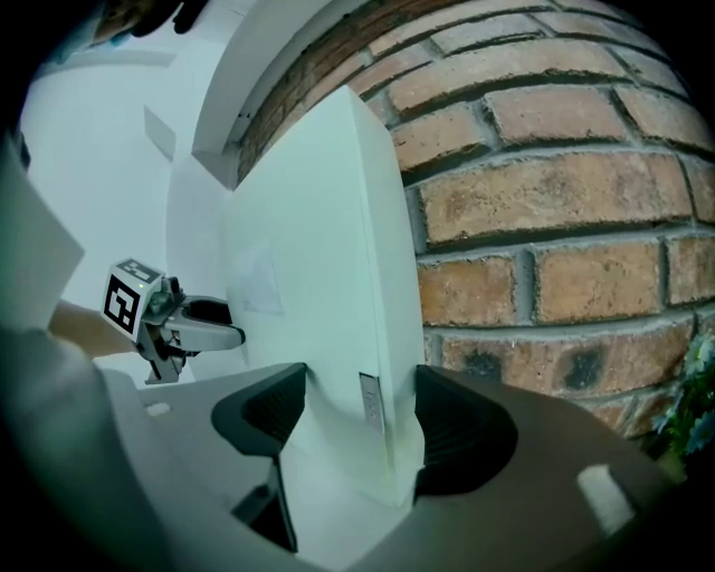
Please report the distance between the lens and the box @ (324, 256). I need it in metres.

Close to 0.076 metres.

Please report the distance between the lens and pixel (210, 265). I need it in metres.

Close to 0.354 metres.

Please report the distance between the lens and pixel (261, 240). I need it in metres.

Close to 0.103 metres.

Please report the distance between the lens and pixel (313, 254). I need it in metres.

Close to 0.080 metres.

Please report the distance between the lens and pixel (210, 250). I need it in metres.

Close to 0.355 metres.

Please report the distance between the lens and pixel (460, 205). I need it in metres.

Close to 0.097 metres.

